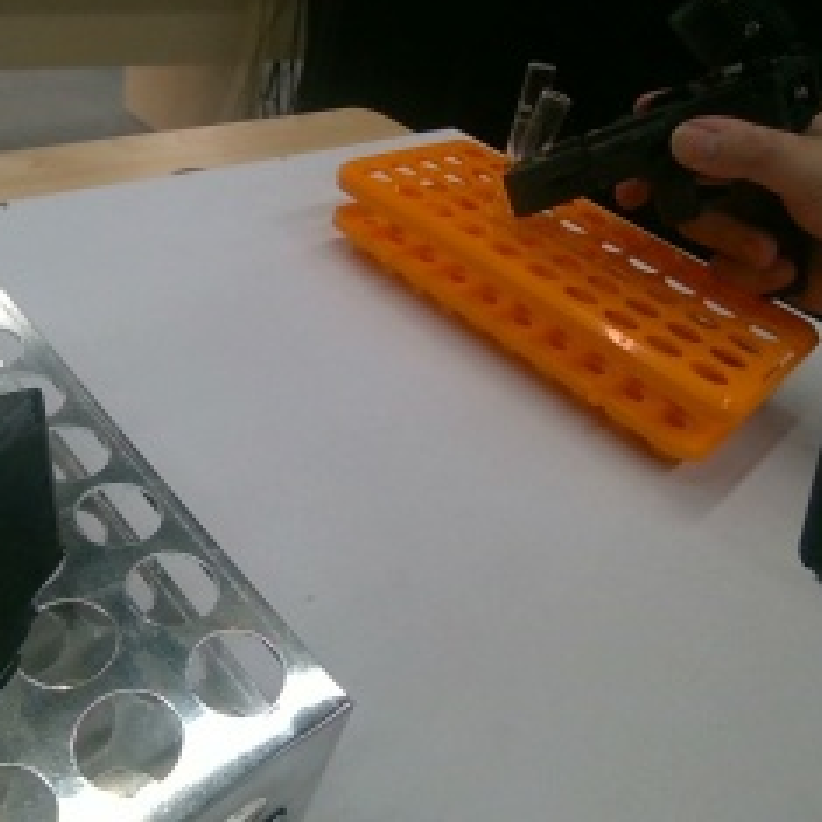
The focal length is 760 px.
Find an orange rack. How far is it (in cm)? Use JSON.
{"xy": [666, 348], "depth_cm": 34.5}
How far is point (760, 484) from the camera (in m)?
0.356
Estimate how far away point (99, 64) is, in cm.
161.1
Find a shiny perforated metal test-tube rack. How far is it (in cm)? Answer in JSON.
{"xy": [166, 715], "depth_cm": 13.8}
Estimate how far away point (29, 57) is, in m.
1.511
